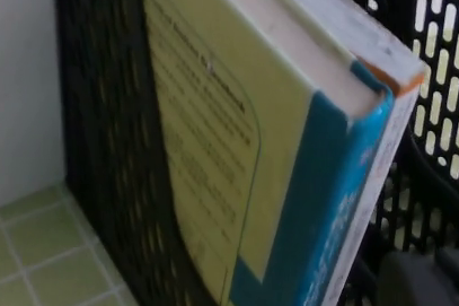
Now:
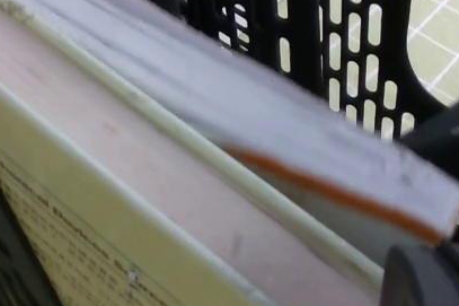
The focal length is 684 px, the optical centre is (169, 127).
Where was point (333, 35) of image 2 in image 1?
[443, 51]
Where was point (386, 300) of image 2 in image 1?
on the gripper
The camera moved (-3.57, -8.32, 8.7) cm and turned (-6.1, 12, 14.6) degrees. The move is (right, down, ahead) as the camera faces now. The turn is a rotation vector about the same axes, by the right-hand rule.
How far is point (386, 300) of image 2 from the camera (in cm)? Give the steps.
Same point in image 1: it moves with the camera, so can't triangulate
Depth by eye ≈ 11.3 cm
